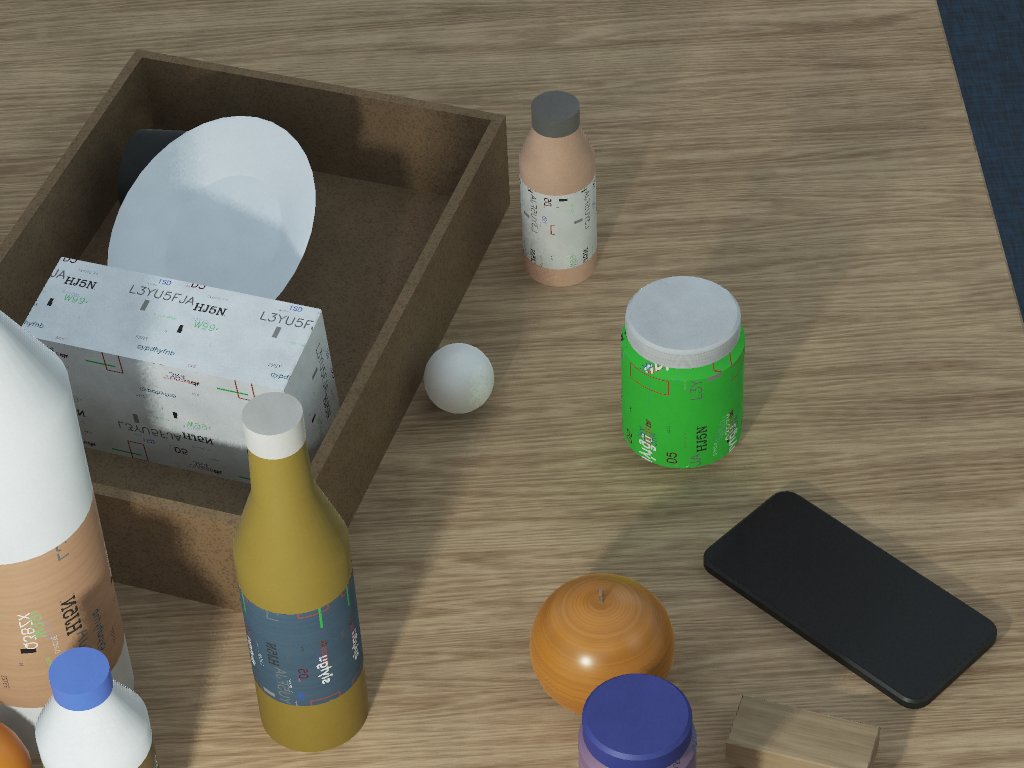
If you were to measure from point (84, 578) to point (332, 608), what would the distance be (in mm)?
130

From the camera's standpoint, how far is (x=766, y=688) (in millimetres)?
1457

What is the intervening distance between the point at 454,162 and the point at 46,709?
0.551m

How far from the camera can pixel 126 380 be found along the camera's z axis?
1536mm

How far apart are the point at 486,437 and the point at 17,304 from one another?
30.9 cm

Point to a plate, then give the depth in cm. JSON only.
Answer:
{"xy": [220, 209], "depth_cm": 165.7}

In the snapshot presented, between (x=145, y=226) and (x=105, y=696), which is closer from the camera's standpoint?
(x=105, y=696)

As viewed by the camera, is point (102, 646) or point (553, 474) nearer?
point (102, 646)

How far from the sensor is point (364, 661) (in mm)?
1481

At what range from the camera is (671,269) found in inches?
67.07

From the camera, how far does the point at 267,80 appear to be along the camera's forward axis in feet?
5.706

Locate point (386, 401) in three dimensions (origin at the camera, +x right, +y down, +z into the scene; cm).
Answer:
(-7.5, 1.0, 157.7)

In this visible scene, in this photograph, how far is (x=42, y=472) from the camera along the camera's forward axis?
1.305 metres

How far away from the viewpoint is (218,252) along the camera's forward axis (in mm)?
1645

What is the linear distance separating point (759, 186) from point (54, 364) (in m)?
0.607

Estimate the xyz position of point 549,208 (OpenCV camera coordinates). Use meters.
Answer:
(0.023, -0.109, 1.650)

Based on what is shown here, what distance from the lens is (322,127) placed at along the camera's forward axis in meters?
1.752

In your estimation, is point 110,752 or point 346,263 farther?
point 346,263

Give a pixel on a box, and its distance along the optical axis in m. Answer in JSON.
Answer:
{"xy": [179, 364], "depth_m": 1.511}
